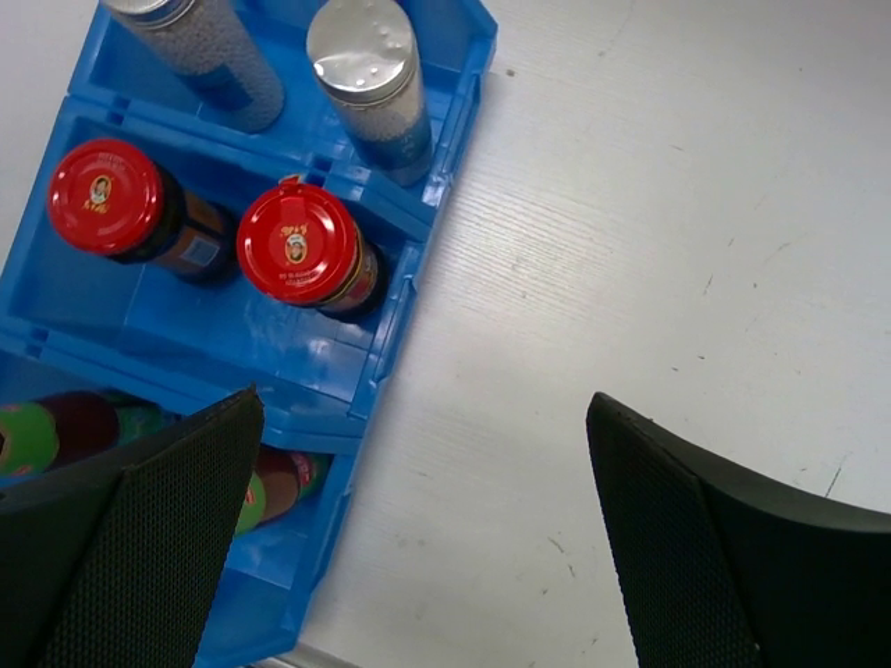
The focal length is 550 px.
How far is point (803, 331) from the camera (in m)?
0.411
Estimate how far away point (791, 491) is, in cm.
8.2
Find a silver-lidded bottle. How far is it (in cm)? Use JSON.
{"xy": [359, 41], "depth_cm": 28.4}
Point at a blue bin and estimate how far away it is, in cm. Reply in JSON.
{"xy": [162, 340], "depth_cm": 42.5}
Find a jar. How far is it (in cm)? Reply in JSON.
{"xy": [119, 208], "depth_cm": 30.2}
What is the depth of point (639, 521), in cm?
11.0
